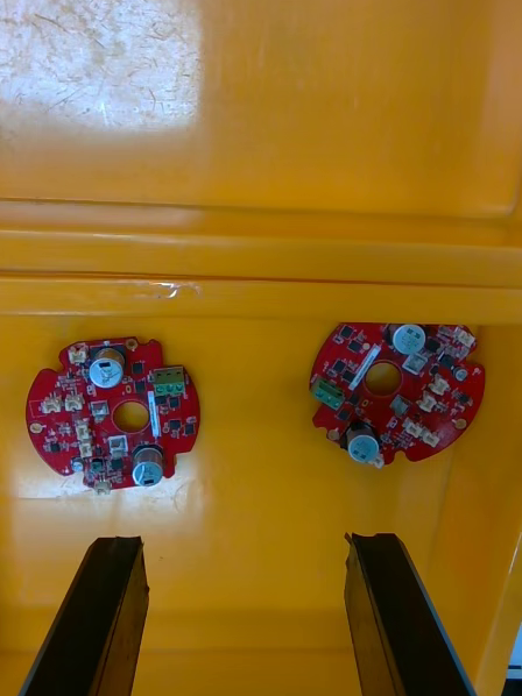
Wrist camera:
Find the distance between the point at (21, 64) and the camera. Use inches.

7.7 in from the camera.

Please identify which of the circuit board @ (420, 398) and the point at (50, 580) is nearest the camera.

The closer one is the circuit board @ (420, 398).

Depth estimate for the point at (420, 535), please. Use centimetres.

That's 30.3 cm.

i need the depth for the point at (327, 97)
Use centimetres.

20.6 cm, roughly.

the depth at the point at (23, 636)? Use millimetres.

Its depth is about 322 mm.

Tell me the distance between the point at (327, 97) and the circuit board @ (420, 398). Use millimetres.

Roughly 159 mm in a straight line.

